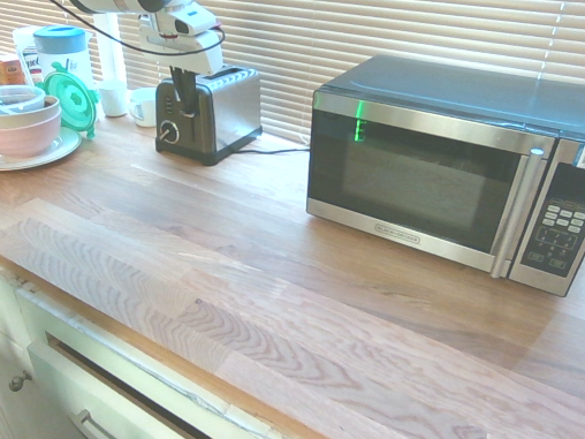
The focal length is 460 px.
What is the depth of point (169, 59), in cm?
90.0
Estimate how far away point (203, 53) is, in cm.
82.2
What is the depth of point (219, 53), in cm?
83.8
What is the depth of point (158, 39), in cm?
89.5
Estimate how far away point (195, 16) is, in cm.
80.5
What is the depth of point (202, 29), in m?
0.80
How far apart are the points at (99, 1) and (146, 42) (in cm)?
18.6
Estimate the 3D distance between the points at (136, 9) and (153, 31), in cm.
15.9
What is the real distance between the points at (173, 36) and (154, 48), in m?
0.09
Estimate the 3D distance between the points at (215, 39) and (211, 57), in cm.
3.3
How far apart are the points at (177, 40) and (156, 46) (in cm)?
7.1
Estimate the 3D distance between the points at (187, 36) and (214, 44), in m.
0.05
